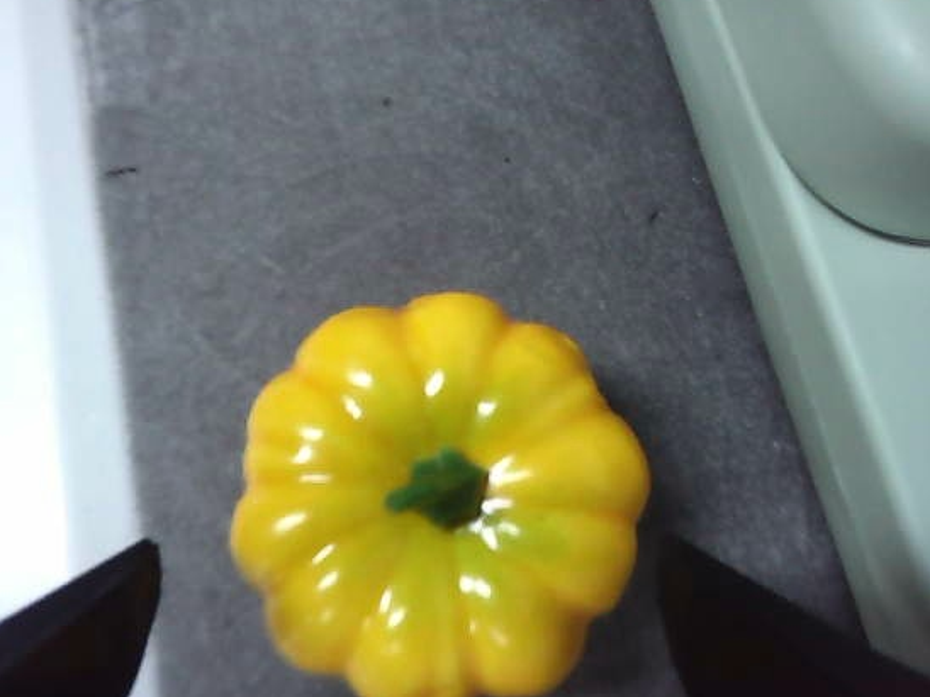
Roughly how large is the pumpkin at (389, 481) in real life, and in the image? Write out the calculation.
Real size ~ 7.3 cm
Edges: (252, 413), (619, 596)
Apparent size = sqrt((619 - 252)**2 + (596 - 413)**2) = 410 px
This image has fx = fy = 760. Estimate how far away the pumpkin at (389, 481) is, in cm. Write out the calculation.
Depth = focal length * real size / apparent size = 760 * 7.3 / 410 = 13.5 cm
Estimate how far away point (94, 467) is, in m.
0.192
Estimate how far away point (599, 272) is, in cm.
19.6
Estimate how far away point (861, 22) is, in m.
0.114
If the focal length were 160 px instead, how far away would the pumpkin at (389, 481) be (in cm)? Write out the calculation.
Depth = focal length * real size / apparent size = 160 * 7.3 / 410 = 2.8 cm
